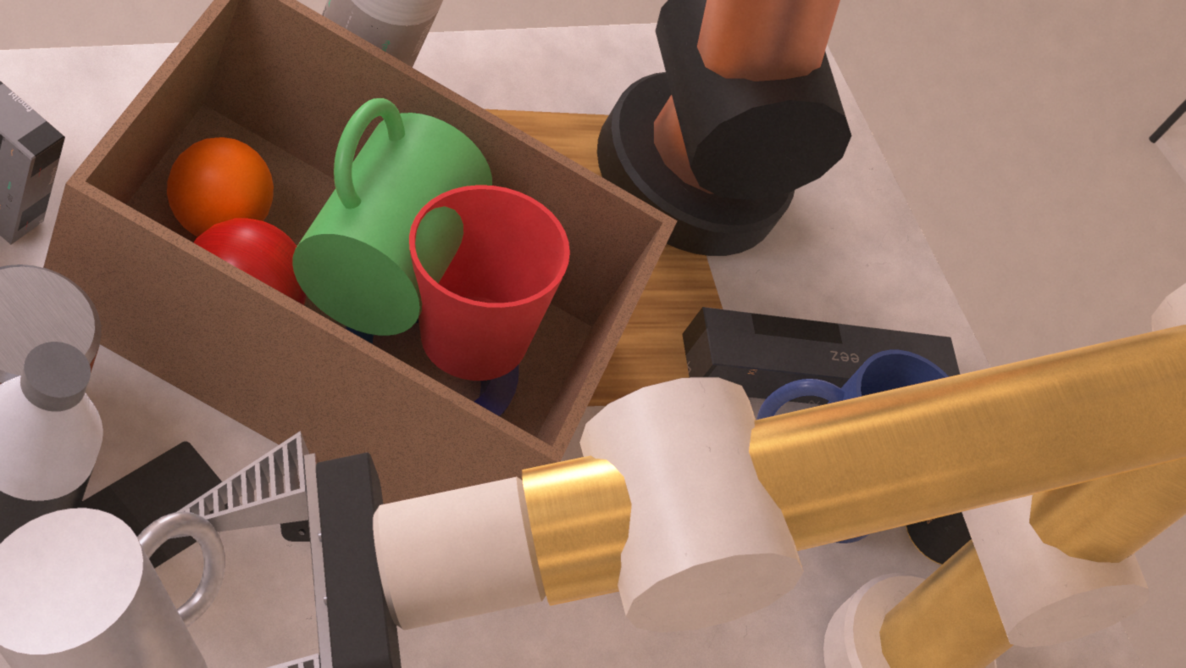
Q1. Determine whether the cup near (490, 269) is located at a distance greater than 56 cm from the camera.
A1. Yes

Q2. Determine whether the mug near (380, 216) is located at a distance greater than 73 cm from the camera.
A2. Yes

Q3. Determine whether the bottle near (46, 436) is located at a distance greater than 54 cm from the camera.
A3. Yes

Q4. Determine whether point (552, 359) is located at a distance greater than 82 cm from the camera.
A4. Yes

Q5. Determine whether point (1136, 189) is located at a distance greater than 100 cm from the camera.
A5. Yes

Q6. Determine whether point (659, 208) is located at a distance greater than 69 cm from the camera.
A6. Yes

